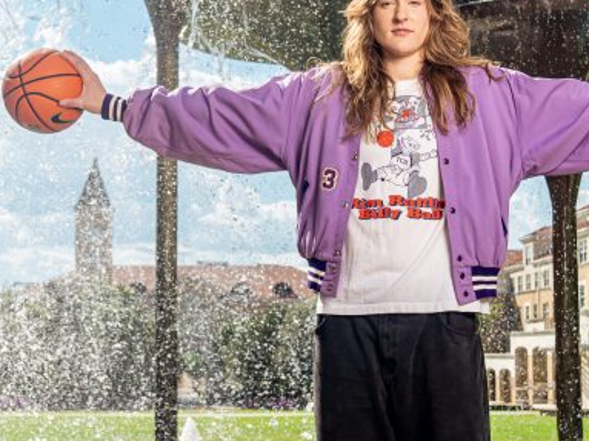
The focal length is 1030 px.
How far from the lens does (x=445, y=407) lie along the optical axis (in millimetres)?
2613

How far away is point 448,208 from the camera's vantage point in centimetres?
273

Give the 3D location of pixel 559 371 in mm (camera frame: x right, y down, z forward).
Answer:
(2153, 1221, 8165)

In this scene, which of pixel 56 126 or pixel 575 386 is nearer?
pixel 56 126

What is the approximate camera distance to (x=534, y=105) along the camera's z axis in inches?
113

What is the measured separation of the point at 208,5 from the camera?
9128 millimetres

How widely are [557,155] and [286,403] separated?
55.4 m

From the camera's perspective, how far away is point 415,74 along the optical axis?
2.90 metres

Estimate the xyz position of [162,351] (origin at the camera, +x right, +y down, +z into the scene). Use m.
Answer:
(-0.99, 0.99, 7.90)

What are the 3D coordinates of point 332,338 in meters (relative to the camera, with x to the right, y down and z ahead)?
(0.10, 0.31, 2.73)

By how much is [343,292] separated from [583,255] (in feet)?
189

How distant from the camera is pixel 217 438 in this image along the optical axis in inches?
904

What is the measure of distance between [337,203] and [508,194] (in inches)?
19.0

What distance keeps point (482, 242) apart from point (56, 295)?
247 ft

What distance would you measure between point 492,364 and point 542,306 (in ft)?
27.9

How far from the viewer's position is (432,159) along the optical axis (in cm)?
279

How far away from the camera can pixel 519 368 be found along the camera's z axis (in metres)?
53.0

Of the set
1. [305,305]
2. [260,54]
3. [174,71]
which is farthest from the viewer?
[305,305]

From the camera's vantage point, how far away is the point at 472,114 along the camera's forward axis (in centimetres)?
280

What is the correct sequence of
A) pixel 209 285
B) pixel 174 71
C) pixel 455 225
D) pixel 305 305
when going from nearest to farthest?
pixel 455 225
pixel 174 71
pixel 305 305
pixel 209 285

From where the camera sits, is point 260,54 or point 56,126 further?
point 260,54

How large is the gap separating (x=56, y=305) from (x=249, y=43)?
64590 mm

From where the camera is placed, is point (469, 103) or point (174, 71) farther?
point (174, 71)
